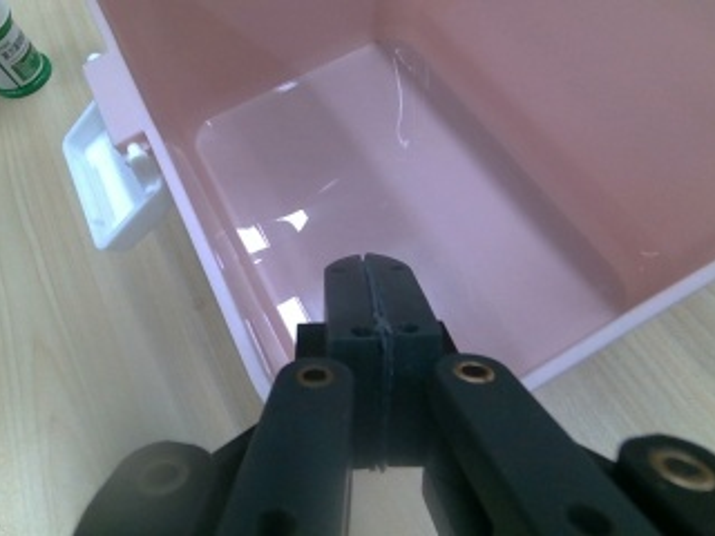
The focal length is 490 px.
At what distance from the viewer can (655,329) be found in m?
0.220

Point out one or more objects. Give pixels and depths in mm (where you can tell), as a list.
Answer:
- white latch (112,186)
- pink box (296,224): 244 mm

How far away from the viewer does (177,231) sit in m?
0.249

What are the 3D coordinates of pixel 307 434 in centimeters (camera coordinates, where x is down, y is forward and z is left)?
(2.0, 5.9, 0.6)

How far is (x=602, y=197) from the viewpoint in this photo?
23.0cm

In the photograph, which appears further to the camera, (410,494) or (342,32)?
(342,32)

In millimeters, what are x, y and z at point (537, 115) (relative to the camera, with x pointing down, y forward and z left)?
(-74, 241, -86)

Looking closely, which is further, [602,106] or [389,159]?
[389,159]

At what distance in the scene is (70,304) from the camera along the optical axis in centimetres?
23.4

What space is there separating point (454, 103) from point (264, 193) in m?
0.116

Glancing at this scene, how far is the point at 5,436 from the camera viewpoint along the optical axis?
0.208 m

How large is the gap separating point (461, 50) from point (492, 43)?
2.3 cm

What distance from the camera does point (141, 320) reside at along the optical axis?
0.229m

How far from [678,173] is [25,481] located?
0.298 m

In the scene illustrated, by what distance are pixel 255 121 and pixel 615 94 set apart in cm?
17.6

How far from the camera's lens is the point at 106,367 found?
0.220 m

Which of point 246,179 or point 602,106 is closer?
point 602,106

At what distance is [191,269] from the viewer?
0.240 metres
